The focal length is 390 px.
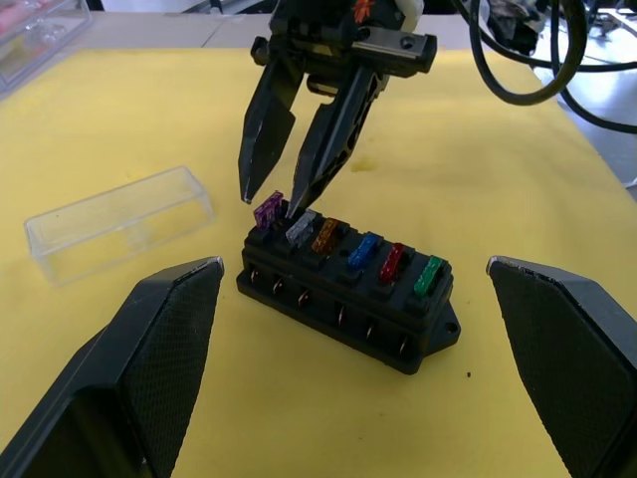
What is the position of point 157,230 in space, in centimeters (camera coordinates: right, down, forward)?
(-9.0, -0.4, 22.1)

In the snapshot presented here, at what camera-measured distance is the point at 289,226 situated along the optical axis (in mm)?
179

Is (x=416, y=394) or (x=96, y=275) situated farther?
(x=96, y=275)

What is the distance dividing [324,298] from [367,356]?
30 mm

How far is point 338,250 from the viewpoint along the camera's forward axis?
170 millimetres

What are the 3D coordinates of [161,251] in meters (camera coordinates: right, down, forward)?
(-0.084, 0.007, 0.213)

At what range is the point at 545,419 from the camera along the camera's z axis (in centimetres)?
7.8

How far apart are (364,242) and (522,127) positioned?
0.220m

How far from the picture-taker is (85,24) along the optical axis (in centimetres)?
59.4

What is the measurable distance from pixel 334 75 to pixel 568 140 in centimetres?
20.9

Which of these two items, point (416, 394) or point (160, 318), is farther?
point (416, 394)

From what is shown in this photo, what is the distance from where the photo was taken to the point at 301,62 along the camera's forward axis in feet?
0.622

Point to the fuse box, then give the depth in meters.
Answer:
(348, 299), 0.156 meters

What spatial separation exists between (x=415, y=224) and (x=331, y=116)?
8.5 centimetres

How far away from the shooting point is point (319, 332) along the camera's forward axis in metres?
0.173

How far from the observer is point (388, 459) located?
13.2 cm

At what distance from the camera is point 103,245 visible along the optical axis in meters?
0.212

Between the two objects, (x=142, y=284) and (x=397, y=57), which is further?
(x=397, y=57)
